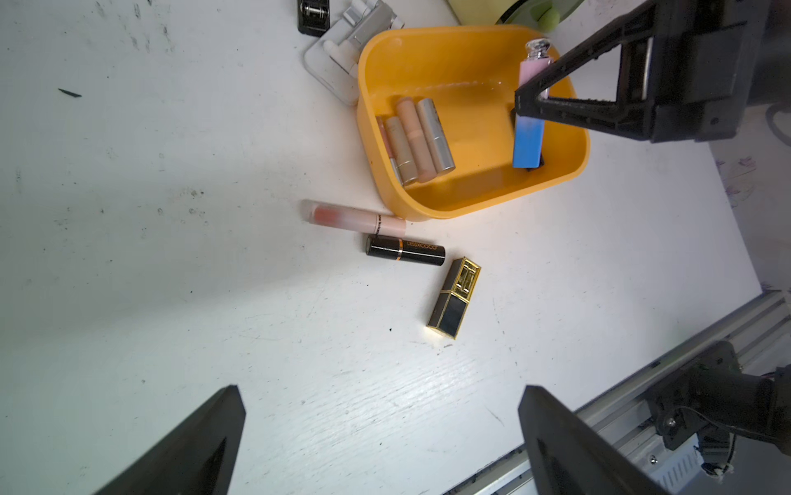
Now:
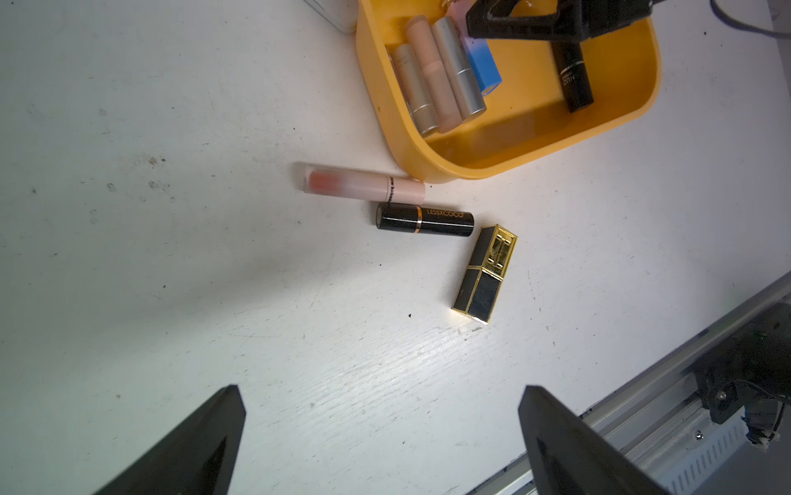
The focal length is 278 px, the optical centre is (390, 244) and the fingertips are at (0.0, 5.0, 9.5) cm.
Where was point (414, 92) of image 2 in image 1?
[399, 151]
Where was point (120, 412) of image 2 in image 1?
[143, 395]
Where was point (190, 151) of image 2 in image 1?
[223, 187]
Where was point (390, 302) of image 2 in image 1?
[374, 317]
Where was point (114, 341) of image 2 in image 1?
[146, 334]
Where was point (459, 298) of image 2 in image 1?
[432, 317]
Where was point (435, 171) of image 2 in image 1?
[413, 212]
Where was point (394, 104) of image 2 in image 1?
[381, 160]
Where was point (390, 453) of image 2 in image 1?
[368, 452]
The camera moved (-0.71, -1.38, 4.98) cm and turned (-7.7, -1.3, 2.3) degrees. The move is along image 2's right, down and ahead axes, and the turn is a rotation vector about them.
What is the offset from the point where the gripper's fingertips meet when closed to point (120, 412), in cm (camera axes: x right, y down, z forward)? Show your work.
In image 1: (143, 395)
Lens distortion: small
Without the rotation = (143, 395) rotated by (7.7, 1.3, -2.3) degrees = (174, 356)
Disparity in y = 356 − 412 = -56 px
Pixels from centre = 356 − 244 = 112 px
Depth = (focal length × move down − pixels from centre × move ahead) ÷ disparity = (278 × (-1.38) − 112 × 4.98) ÷ (-56) = (-383.64 − 557.76) ÷ (-56) = -941.4 ÷ (-56) = 16.8 cm
Right of the camera ≈ -16.4 cm
Down from the camera ≈ 9.6 cm
From the fingertips = (right, down, depth) − fingertips = (-16.4, 9.6, 16.8) − (0.0, 5.0, 9.5) = (-16.4, 4.6, 7.3) cm
Between the fingers? no
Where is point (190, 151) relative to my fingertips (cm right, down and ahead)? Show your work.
In image 1: (223, 187)
Lens distortion: small
Without the rotation = (223, 187) rotated by (7.7, 1.3, -2.3) degrees = (223, 155)
Disparity in x = 223 − 190 = 33 px
Pixels from centre = 223 − 390 = -167 px
Depth = (focal length × move right − pixels from centre × move ahead) ÷ disparity = (278 × (-0.71) − (-167) × 4.98) ÷ 33 = (-197.38 − (-831.66)) ÷ 33 = 634.28 ÷ 33 = 19.2 cm
Right of the camera ≈ -13.9 cm
Down from the camera ≈ -6.0 cm
From the fingertips = (right, down, depth) − fingertips = (-13.9, -6.0, 19.2) − (0.0, 5.0, 9.5) = (-13.9, -11.0, 9.7) cm
Between the fingers? no
